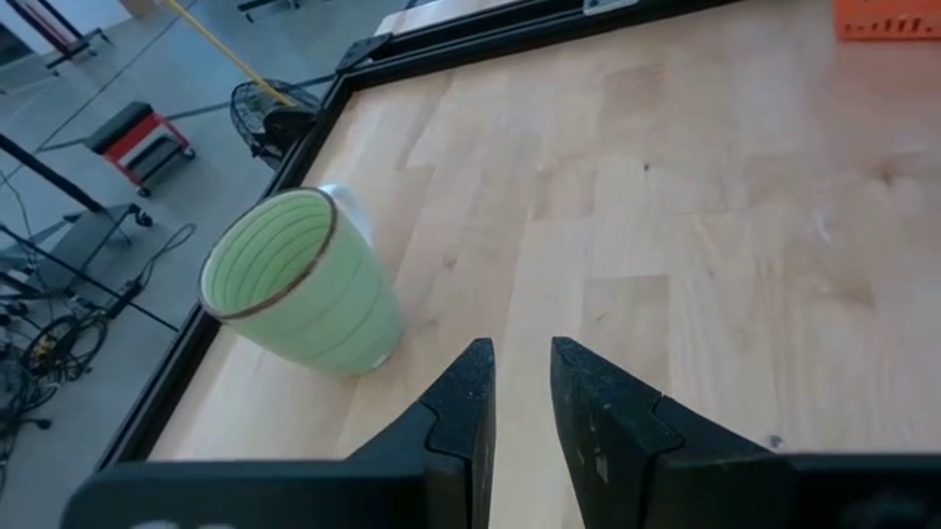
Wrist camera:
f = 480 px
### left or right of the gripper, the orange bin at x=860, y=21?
Confirmed: right.

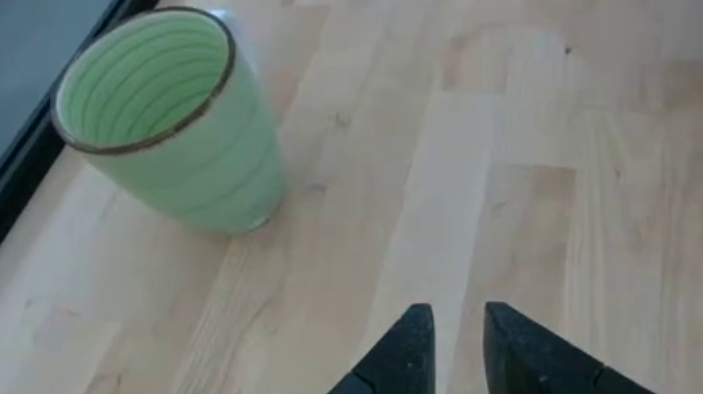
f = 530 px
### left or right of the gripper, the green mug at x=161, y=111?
Confirmed: left.

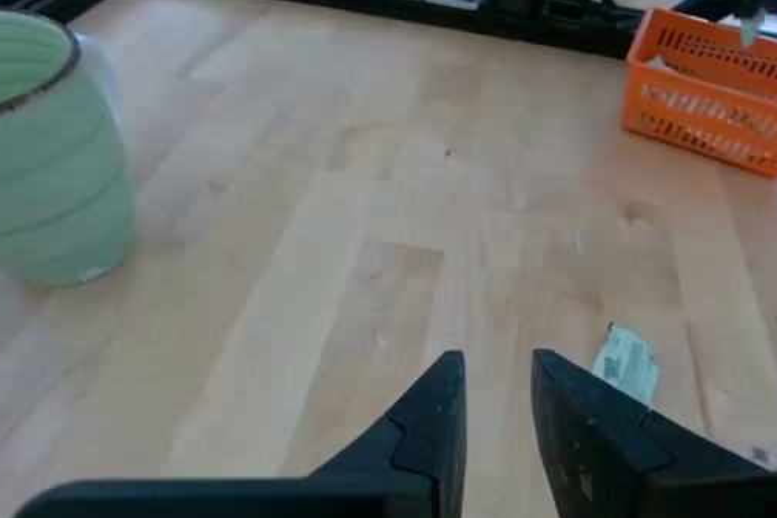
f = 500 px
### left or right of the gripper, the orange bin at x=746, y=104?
Confirmed: right.

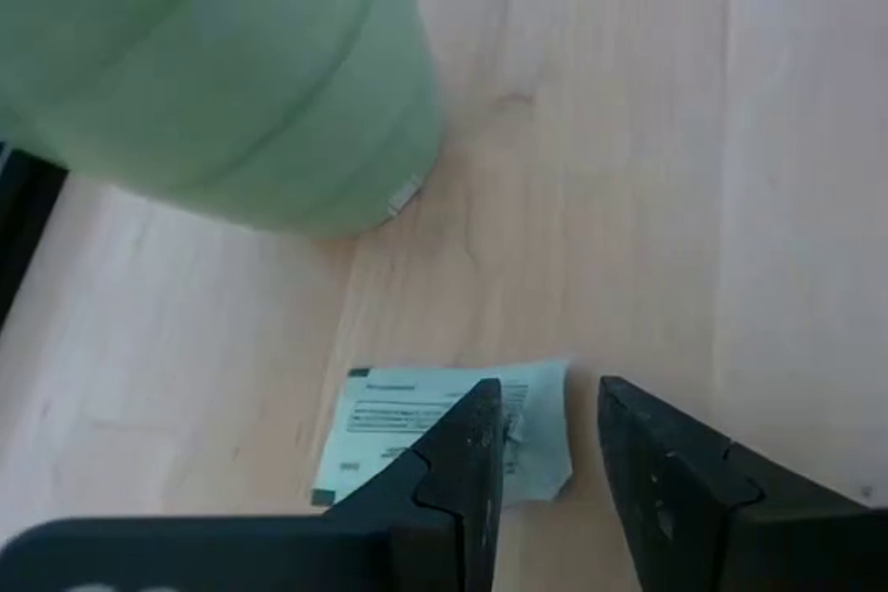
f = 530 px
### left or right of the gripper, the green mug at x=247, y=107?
Confirmed: left.

